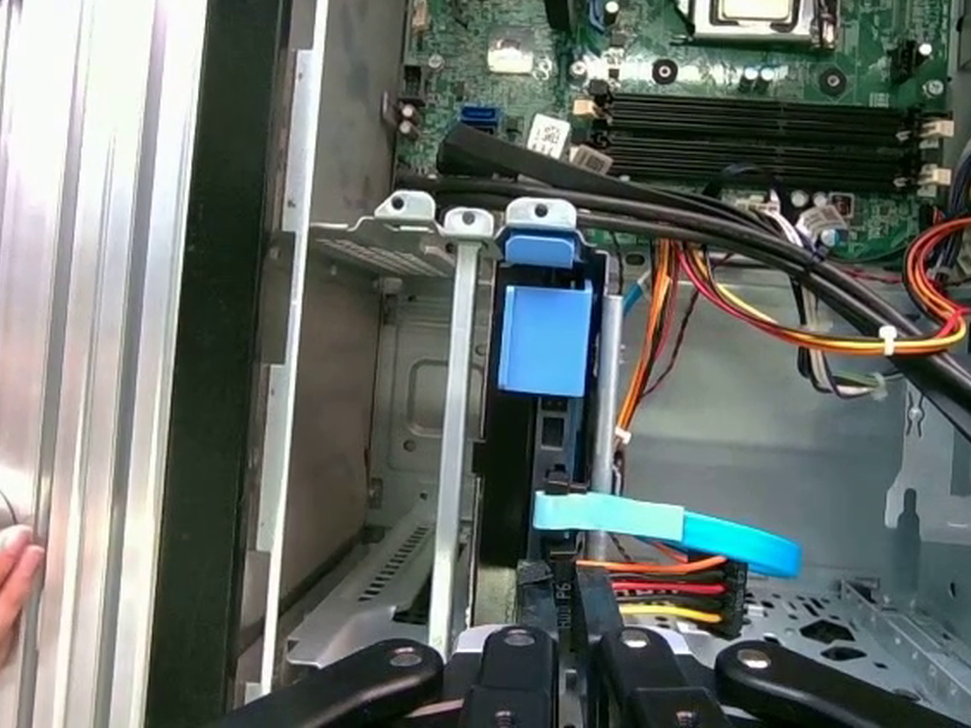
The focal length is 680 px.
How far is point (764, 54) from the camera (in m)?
0.310
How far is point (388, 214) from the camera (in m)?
0.173
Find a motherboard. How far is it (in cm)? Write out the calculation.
Location: (739, 50)
Opposite edges: (404, 65), (947, 81)
Apparent span = sqrt((947 - 404)**2 + (81 - 65)**2) = 543 px
Physical span ~ 24.8 cm
Depth = focal length * physical span / apparent span = 680 * 24.8 / 543 = 31.1 cm
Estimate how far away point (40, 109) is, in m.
0.343
